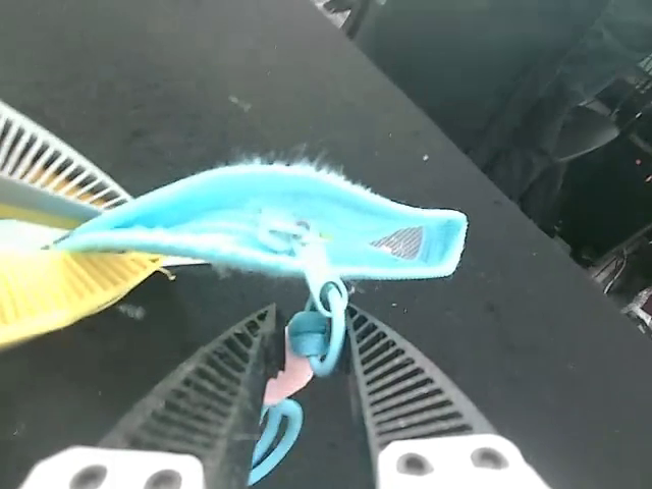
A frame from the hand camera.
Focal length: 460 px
depth check: the spot at pixel <122, 457> vs the spot at pixel <405, 55>, which is farther The spot at pixel <405, 55>.
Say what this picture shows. A robot gripper's view of a light blue fabric item with a cord, over a dark surface, with another set of ribbed fingers and something yellow at the left.
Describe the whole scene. A light blue, fuzzy-edged fabric item with a blue cord is above a dark surface, with the cord near two dark ribbed gripper fingers at the bottom. On the left, pale ribbed fingers and something yellow meet the pointed end of the blue item. The background at the upper right is dark and cluttered.
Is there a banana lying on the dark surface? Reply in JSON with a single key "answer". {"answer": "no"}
How far is the spot at pixel <478, 63> from me, looking through this camera (metres)? Round it. 0.63m.
Say which is nearer to the lens: the spot at pixel <69, 52> or the point located at <266, 219>. The point located at <266, 219>.
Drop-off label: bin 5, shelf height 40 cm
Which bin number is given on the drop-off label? Bin 5
